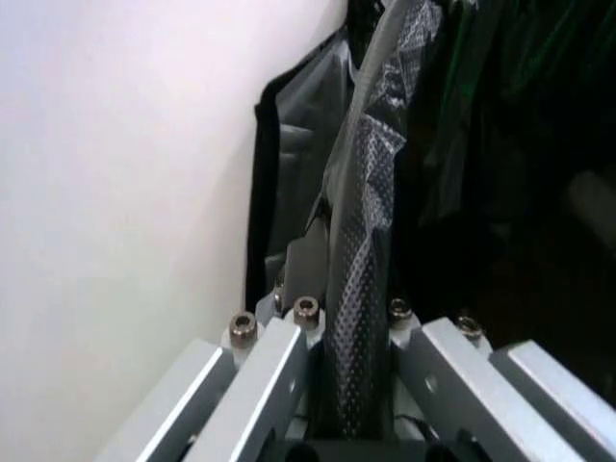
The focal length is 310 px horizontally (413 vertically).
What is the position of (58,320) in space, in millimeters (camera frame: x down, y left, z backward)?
(70, 268, -334)

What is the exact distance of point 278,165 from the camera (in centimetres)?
37.5

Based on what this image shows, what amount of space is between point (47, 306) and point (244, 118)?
0.262 m

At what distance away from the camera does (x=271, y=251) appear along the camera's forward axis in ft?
1.300

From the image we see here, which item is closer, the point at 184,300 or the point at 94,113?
the point at 94,113

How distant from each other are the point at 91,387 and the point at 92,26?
0.296 metres

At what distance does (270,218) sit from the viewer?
390mm

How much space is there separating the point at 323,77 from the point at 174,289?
0.874 ft

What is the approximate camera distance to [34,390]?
33.1cm

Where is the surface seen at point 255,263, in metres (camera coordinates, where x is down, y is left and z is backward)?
(0.028, 0.064, -0.400)

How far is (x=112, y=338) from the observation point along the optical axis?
0.369 m

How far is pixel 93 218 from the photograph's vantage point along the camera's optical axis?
0.330m

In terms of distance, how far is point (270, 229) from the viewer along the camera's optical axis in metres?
0.392

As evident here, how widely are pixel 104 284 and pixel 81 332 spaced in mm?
47

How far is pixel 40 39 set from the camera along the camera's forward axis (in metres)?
0.251

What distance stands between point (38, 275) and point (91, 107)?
0.472 feet

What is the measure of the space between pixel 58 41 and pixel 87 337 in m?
0.234

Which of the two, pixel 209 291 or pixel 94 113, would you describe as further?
pixel 209 291

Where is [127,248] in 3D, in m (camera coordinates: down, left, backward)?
(0.013, 0.205, -0.356)

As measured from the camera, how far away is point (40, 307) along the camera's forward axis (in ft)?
1.062
